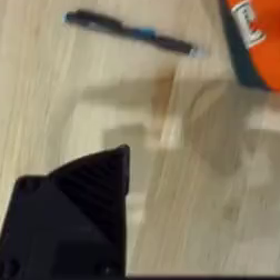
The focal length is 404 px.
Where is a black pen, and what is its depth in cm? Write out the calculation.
Position in the image: (128, 31)
Edges: (66, 13), (201, 54)
Apparent size = √((201 − 66)² + (54 − 13)²) = 141 px
Real size ≈ 13.8 cm
Depth = focal length × real size / apparent size = 404 × 13.8 / 141 = 39.5 cm
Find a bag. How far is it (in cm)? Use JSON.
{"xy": [278, 11], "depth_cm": 31.2}
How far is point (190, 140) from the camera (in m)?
0.397
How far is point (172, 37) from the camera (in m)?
0.395
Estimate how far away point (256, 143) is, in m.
0.390
